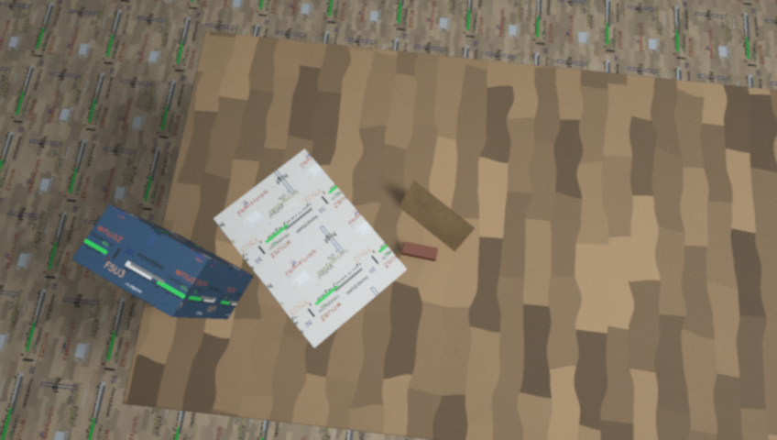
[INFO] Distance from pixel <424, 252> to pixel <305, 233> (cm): 21.7
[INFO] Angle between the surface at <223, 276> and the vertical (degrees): 0
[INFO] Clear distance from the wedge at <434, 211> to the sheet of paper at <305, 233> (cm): 6.3
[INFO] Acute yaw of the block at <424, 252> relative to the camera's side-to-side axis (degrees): 11
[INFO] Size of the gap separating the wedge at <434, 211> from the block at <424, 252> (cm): 1.8
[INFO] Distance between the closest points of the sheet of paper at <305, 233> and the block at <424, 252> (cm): 0.9
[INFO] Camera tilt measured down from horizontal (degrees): 77
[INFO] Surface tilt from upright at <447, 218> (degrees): 24
